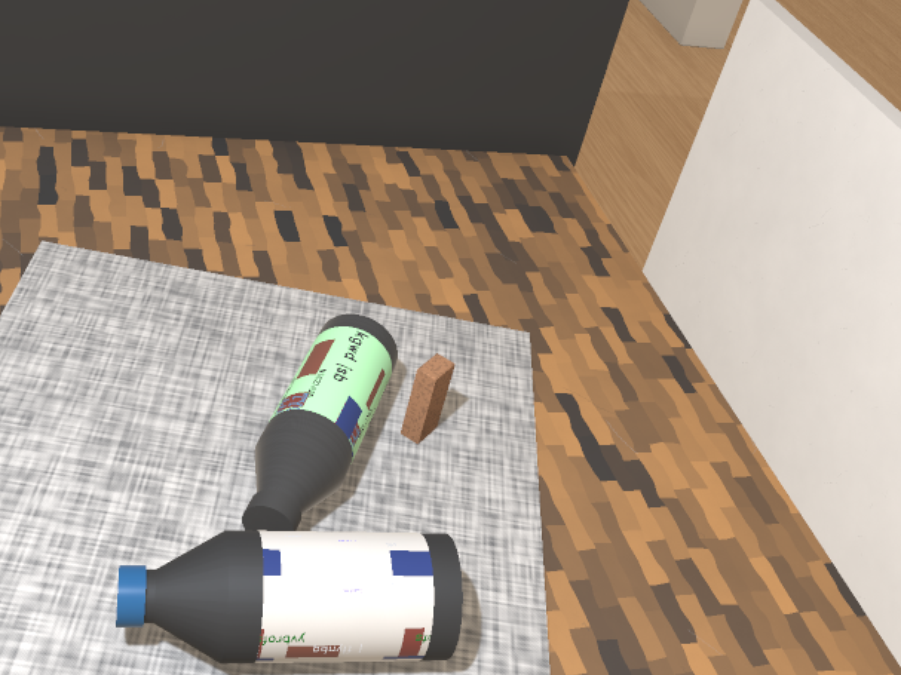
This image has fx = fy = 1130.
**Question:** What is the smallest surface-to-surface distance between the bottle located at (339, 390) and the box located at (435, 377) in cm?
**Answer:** 1.7cm

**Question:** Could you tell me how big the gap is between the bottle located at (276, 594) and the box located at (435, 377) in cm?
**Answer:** 11.5cm

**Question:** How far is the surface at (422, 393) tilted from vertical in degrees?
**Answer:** 0°

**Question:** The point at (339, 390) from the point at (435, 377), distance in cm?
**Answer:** 6.3cm

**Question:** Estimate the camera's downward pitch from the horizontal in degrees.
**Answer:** 37°

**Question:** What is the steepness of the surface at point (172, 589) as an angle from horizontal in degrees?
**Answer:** 41°

